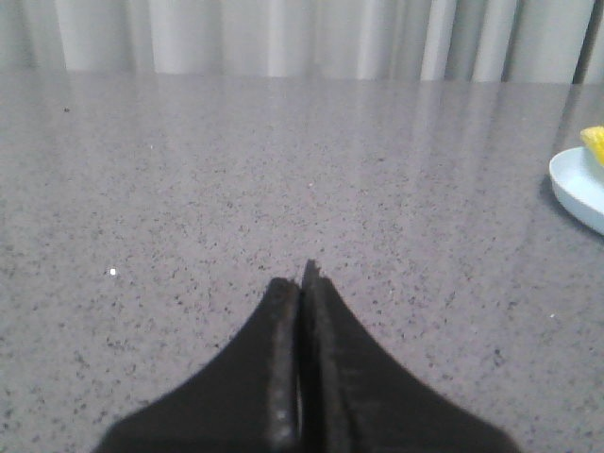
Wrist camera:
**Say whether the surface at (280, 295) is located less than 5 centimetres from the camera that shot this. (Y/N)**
N

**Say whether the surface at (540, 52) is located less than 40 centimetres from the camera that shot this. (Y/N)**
N

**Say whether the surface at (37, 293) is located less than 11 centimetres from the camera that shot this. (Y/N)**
N

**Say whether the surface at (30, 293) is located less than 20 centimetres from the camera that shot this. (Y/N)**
N

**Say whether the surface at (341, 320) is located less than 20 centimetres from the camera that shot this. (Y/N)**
Y

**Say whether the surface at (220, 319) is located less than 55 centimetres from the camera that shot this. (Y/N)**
Y

